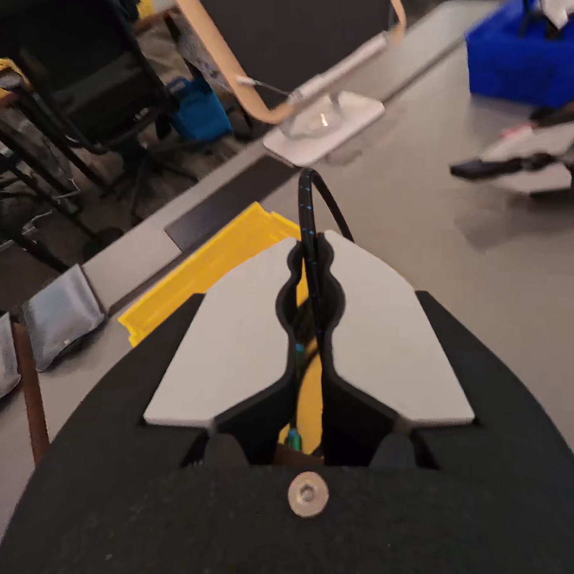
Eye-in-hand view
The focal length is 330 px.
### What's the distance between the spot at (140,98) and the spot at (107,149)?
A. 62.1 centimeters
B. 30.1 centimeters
B

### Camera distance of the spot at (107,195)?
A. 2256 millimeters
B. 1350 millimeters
A

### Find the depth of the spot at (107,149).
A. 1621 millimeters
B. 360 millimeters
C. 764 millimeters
A

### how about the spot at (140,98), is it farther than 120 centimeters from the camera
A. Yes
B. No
A

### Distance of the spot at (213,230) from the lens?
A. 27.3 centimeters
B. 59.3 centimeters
B

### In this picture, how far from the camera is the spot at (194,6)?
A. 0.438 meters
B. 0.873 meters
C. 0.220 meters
A

